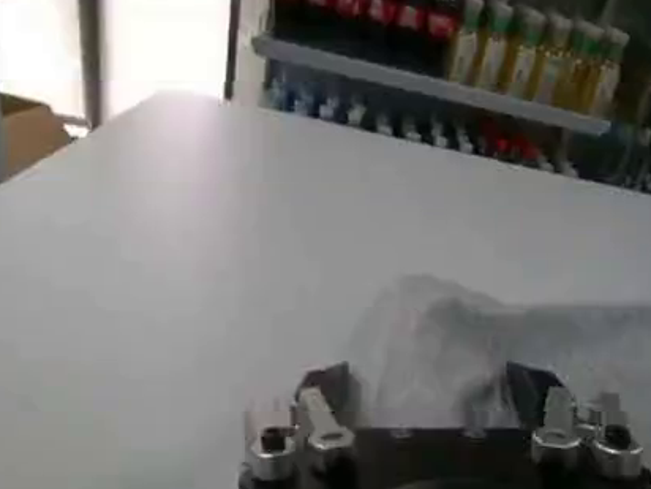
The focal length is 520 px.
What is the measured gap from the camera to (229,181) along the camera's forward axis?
390 millimetres

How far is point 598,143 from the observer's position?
50.82 inches

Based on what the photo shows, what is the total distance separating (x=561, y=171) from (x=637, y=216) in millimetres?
917

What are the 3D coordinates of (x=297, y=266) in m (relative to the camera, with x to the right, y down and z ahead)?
(-0.015, 0.013, 0.307)

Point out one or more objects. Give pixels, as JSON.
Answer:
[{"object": "grey shirt", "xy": [650, 405]}]

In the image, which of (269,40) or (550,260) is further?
(269,40)

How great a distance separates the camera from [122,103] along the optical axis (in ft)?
6.541

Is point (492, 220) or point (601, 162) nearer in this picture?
point (492, 220)

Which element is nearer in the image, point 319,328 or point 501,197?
point 319,328

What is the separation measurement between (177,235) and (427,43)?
3.523 ft

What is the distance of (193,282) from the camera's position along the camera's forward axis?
0.279 metres

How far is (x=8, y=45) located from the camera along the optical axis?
6.474ft

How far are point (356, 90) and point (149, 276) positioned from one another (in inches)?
49.37

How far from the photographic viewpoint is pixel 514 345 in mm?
254

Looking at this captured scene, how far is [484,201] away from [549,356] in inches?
8.44

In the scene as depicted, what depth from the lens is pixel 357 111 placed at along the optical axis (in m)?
1.334

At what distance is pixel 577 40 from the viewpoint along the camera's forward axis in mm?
1181

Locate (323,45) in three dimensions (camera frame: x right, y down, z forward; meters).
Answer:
(-0.001, -0.459, 1.221)
